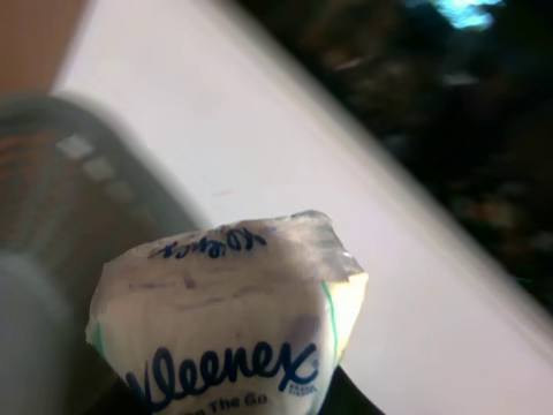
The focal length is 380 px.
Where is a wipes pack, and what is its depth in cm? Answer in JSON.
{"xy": [227, 303], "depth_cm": 6.5}
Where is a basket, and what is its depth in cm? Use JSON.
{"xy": [28, 179], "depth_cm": 41.5}
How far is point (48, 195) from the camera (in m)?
0.429
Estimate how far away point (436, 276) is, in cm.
54.0
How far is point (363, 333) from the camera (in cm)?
62.8
